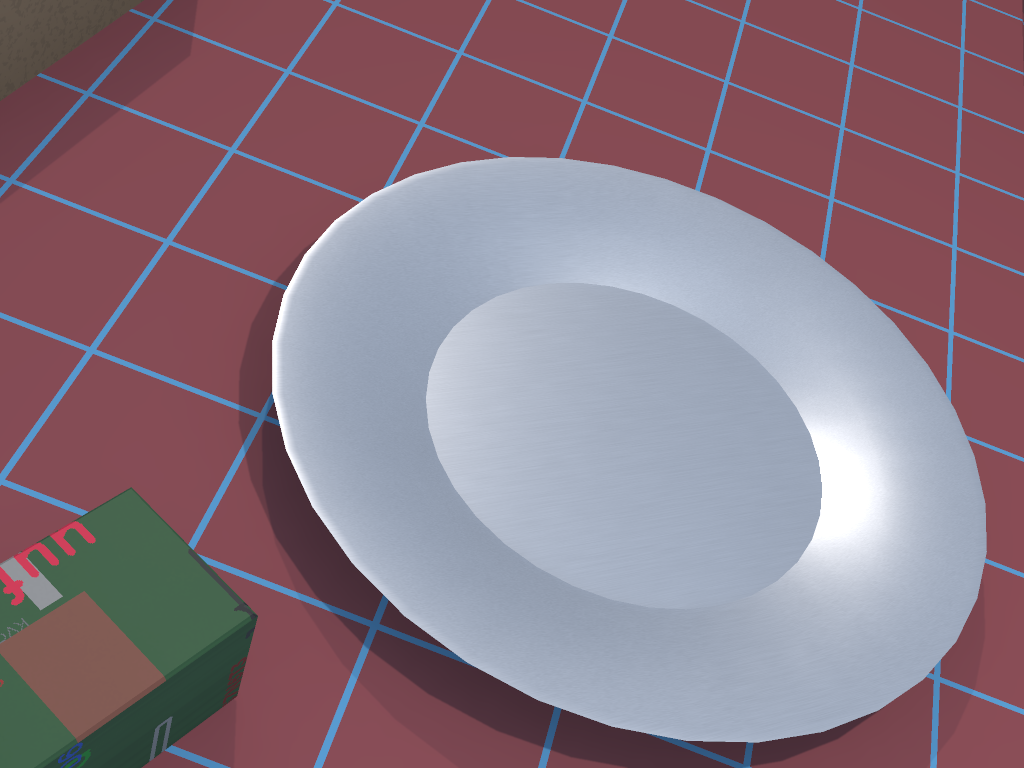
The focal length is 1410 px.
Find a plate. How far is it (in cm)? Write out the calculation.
Position in the image: (629, 449)
Opposite edges: (296, 272), (962, 627)
Apparent span = sqrt((962 - 296)^2 + (627 - 272)^2) = 755 px
Real span ≈ 21.6 cm
Distance = focal length * real span / apparent span = 1410 * 21.6 / 755 = 40.3 cm
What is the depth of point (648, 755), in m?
0.359
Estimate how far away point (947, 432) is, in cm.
44.8
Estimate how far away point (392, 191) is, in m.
0.451
